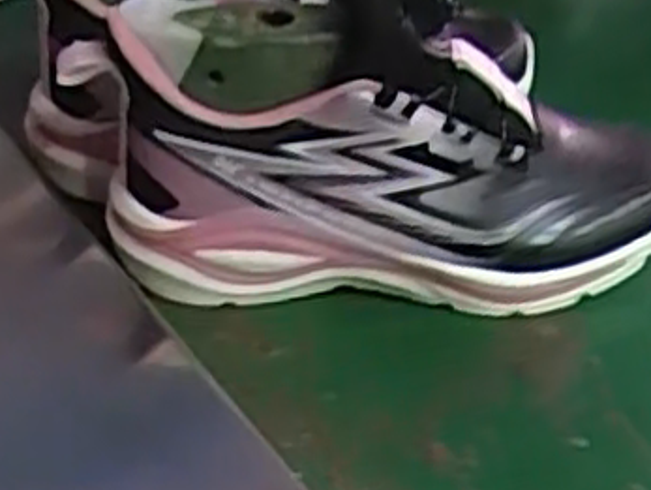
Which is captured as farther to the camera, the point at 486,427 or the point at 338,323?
the point at 338,323

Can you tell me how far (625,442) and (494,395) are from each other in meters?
0.055

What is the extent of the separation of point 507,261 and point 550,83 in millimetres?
248

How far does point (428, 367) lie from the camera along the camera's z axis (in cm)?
50.7

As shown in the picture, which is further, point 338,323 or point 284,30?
point 338,323

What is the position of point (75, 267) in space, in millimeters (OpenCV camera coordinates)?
(-120, 11, 594)

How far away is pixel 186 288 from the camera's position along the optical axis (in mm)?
530

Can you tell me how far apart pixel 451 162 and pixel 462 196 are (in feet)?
0.048

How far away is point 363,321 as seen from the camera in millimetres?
531

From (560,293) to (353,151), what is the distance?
4.41 inches

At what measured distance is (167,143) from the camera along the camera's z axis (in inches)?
19.46

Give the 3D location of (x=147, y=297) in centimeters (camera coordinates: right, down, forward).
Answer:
(-7.8, 2.3, 54.1)

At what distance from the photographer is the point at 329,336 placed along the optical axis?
527 millimetres

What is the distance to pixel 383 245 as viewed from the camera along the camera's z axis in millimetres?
516

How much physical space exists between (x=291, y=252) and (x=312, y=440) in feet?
0.274

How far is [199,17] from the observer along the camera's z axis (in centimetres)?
47.8

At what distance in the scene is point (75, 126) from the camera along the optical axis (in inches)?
22.39

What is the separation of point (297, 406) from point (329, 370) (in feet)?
0.073

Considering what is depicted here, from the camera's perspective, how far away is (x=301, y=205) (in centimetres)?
50.5

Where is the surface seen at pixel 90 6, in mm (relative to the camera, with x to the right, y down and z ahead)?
(-100, -101, 534)
